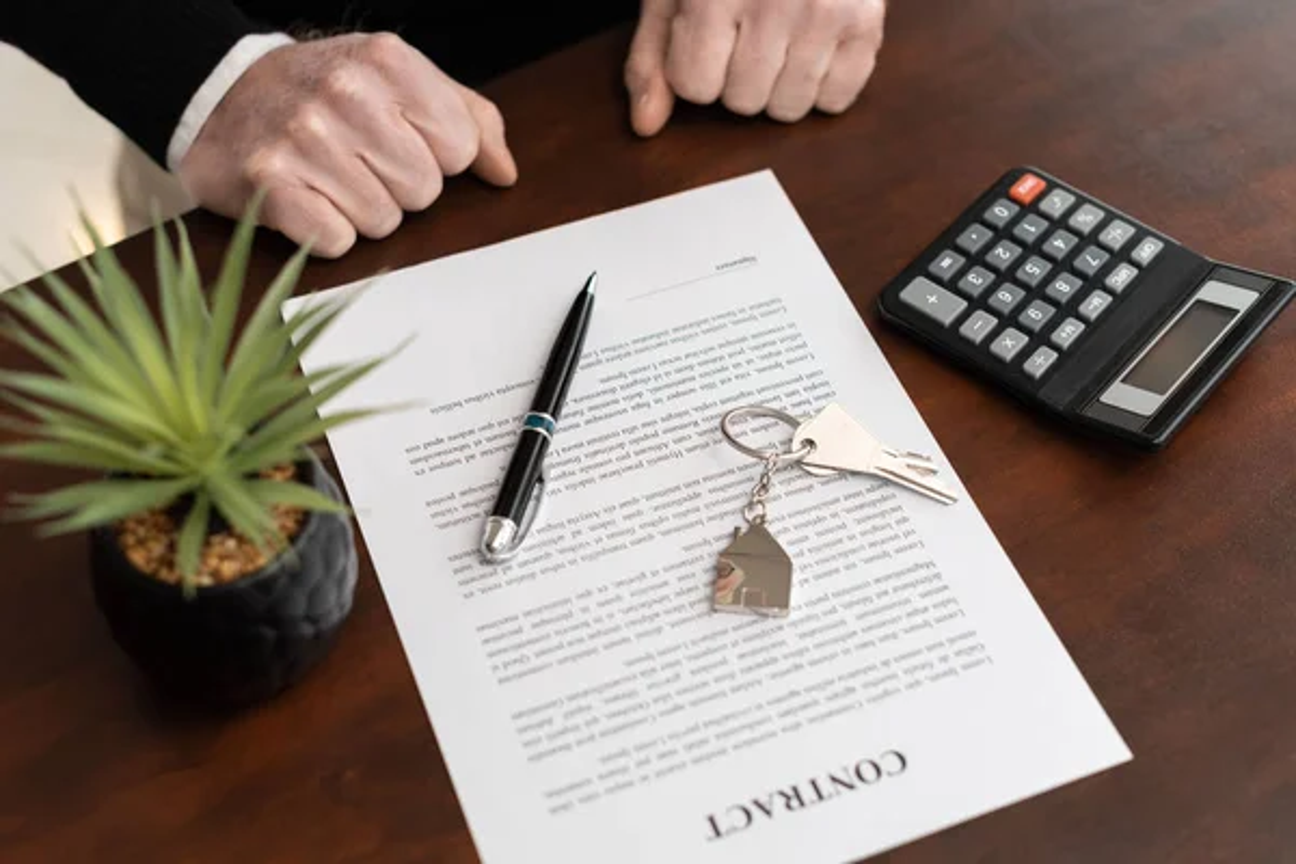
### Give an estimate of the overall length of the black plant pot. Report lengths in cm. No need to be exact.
8 cm

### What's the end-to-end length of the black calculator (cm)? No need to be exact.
14 cm

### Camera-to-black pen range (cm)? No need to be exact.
79 cm

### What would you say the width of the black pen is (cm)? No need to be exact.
1 cm

